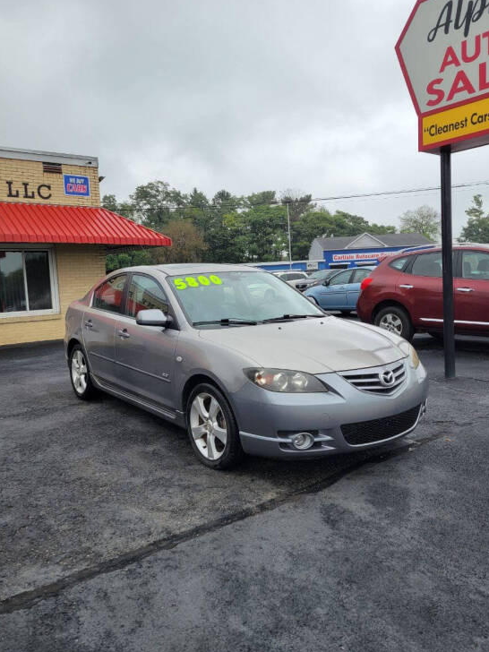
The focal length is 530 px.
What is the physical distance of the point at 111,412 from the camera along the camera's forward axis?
582cm

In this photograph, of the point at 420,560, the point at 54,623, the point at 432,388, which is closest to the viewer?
the point at 54,623

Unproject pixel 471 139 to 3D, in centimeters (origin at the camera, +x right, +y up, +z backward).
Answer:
(274, 225, -643)

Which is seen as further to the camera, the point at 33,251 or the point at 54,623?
the point at 33,251

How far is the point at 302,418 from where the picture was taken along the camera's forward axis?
350 centimetres

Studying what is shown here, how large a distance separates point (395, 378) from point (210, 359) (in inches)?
53.7

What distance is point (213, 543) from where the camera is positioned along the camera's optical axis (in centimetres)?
296

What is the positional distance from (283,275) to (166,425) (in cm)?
2887

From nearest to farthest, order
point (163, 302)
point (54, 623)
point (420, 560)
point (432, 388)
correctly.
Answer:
point (54, 623), point (420, 560), point (163, 302), point (432, 388)

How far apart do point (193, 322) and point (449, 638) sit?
113 inches

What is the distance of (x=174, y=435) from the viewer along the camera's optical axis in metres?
4.92

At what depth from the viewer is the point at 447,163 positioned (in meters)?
6.85

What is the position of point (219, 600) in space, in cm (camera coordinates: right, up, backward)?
(-11, -127, -245)

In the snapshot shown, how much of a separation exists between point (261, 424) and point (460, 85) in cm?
526

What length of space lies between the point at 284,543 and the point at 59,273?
11377mm

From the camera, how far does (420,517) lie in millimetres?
3204

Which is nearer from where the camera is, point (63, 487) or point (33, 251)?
point (63, 487)

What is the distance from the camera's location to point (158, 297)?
4.85 m

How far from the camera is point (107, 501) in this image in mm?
3551

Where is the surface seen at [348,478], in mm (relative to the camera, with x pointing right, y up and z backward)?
(742, -1086, -3777)

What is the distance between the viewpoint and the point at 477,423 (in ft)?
16.5

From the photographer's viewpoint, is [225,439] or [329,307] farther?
[329,307]

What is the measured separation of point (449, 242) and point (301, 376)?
426 centimetres
